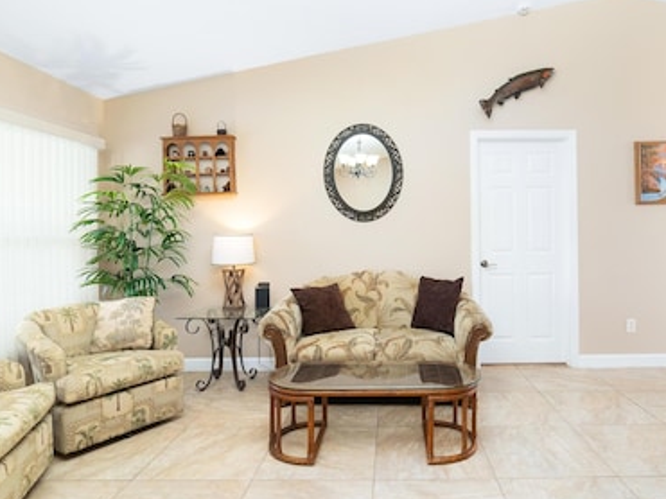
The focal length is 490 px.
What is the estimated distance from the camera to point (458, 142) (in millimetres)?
4266

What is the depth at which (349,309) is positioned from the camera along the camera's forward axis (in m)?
4.08

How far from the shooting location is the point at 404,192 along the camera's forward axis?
4.34 metres

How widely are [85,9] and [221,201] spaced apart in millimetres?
1795

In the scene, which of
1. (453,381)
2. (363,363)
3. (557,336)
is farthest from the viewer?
(557,336)

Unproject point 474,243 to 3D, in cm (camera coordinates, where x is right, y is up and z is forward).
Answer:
(129, 6, 429)

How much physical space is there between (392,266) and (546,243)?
56.3 inches

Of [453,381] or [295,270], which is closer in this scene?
[453,381]

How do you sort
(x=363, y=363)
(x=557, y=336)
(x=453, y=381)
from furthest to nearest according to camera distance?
(x=557, y=336) → (x=363, y=363) → (x=453, y=381)

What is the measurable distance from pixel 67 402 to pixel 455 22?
395 centimetres

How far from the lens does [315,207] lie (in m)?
4.46

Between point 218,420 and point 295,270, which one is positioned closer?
point 218,420

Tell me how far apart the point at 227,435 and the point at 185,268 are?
1897mm

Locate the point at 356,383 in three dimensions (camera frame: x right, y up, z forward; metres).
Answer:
(0.14, -0.72, 2.71)

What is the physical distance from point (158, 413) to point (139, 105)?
2779mm

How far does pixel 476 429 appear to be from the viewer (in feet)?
9.35

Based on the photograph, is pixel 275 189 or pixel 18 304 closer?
pixel 18 304

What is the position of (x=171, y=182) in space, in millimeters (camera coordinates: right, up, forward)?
(-1382, 601, 4550)

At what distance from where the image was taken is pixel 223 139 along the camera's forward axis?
4490 millimetres

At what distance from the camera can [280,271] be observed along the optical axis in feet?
14.9

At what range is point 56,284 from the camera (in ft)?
13.4

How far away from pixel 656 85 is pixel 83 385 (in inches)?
192

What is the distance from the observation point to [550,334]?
4.32m
